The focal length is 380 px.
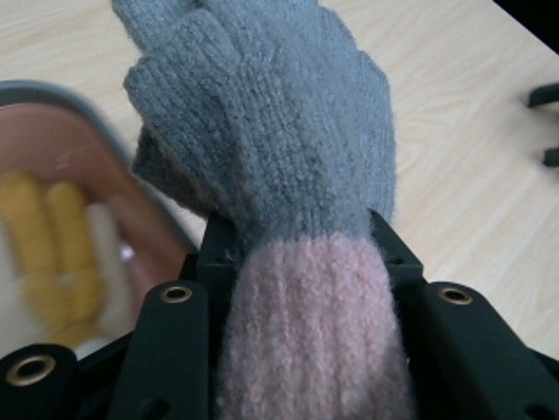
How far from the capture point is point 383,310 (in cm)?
7.2

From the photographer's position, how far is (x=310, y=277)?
0.236 ft

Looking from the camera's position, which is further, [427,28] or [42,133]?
[427,28]

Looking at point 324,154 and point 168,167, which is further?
point 168,167

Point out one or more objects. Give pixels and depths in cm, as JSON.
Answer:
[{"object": "pink cuff", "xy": [306, 322], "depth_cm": 6.7}]

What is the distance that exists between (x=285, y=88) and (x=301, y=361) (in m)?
0.06

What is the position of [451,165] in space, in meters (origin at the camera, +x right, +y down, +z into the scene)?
(0.160, -0.042, 0.363)

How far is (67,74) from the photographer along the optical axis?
11.06 inches

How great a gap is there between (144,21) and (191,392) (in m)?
0.10

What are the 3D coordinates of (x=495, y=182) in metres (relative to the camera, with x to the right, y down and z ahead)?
(0.204, -0.026, 0.370)

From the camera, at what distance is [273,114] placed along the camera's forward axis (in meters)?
0.09

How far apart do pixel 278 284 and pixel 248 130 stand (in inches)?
1.39

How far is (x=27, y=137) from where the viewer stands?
18.4cm

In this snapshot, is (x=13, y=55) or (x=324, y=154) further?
(x=13, y=55)

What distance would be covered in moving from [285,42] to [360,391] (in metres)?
0.08

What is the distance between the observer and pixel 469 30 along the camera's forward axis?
487mm

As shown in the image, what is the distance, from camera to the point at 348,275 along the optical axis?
0.238ft

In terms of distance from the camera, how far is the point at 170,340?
0.06 m
